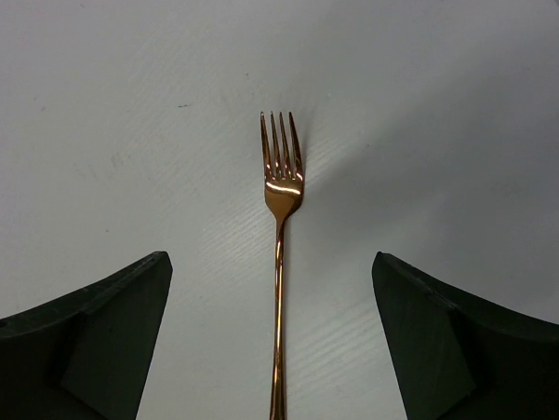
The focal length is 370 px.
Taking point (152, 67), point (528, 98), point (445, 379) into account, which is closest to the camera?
point (445, 379)

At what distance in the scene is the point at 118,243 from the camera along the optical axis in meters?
0.262

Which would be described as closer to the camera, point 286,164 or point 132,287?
point 132,287

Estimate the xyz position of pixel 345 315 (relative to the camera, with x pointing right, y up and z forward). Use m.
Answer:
(0.039, -0.062, 0.217)

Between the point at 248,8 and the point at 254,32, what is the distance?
14mm

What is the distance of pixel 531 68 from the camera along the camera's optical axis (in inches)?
6.81

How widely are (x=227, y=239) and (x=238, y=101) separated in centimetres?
8.6

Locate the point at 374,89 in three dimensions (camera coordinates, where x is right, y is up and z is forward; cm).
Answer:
(5.0, 6.4, 19.5)

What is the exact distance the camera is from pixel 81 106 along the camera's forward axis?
10.07 inches

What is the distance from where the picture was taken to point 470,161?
0.186m

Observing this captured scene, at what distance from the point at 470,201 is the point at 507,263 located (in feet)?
0.118

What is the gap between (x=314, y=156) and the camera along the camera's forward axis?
0.210 meters

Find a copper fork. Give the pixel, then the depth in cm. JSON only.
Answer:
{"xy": [280, 265], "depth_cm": 22.3}

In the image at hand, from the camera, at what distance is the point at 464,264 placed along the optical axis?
193mm

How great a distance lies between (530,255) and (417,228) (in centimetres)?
5.4

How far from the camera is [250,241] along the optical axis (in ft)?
0.753

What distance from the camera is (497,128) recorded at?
7.11 inches

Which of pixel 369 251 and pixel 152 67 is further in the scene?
pixel 152 67
